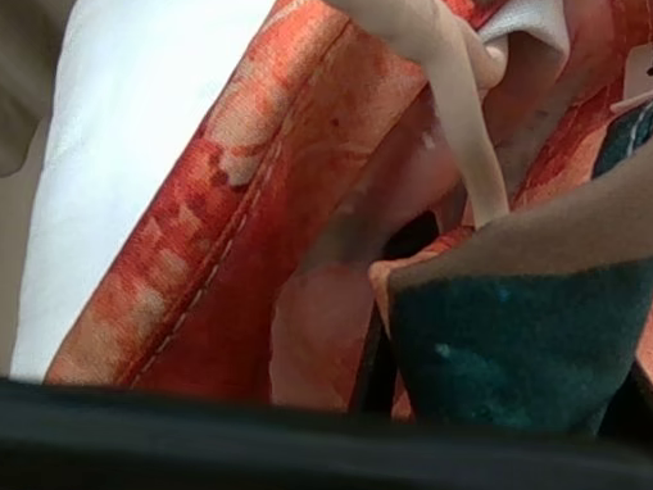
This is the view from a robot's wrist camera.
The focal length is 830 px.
In this image, the depth of the surface at (134,22) is roughly 67cm.
Between the surface at (167,77) and the surface at (35,339), the object deeper in the scene is the surface at (167,77).
Taking depth into account, the surface at (143,113) and the surface at (19,69) are 107cm apart.
The depth of the surface at (101,141) is 61cm.
From the viewpoint of this photo, the surface at (19,69) is 156cm away.
From where the picture was taken, the surface at (227,18) is about 61cm away.
Along the camera's viewing axis, the surface at (143,113) is 60cm out.
